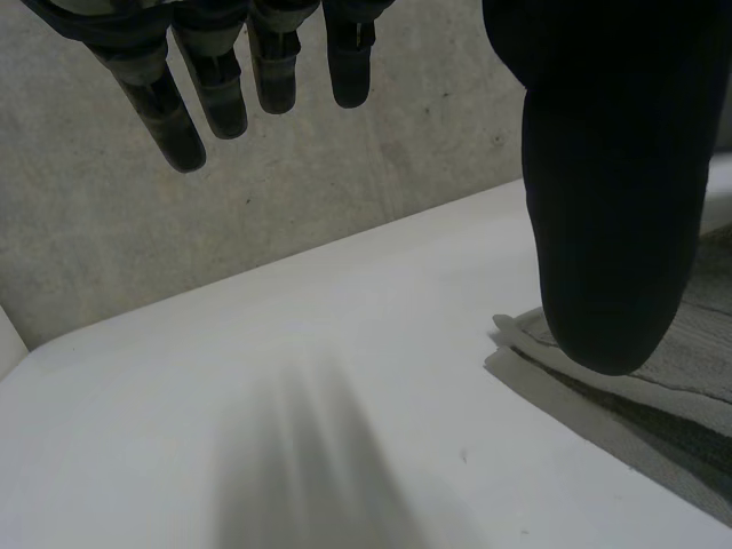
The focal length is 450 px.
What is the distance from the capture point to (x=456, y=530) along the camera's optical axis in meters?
0.191

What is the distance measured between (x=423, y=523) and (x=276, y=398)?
160 millimetres

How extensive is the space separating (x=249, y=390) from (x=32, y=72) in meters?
0.511

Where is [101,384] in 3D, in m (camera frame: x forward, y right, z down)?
(0.439, -0.262, 0.105)

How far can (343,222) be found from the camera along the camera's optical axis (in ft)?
2.350

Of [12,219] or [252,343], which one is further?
[12,219]

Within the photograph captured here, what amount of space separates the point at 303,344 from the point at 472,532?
0.786 feet

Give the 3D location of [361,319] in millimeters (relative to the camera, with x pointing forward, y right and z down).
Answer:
(417, -5, 38)

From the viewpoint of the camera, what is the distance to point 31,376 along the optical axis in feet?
1.695

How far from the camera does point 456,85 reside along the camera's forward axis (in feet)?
2.324

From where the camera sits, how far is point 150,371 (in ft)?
1.436

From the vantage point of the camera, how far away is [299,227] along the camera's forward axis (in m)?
0.698

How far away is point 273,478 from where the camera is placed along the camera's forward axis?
0.251 meters

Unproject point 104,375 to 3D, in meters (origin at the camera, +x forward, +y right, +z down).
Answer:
(0.458, -0.270, 0.100)

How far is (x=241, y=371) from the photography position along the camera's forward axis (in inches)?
15.14

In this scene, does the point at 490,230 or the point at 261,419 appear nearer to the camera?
the point at 261,419

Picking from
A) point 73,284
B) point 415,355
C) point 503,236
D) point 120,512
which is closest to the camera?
point 120,512

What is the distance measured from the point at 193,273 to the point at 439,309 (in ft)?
1.400

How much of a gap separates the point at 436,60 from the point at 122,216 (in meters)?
0.517

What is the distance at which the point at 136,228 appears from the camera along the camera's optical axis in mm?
632

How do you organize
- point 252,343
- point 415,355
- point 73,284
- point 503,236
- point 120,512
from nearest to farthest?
point 120,512, point 415,355, point 252,343, point 503,236, point 73,284

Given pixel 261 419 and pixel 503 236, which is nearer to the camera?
pixel 261 419

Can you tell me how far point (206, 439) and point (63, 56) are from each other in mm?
534
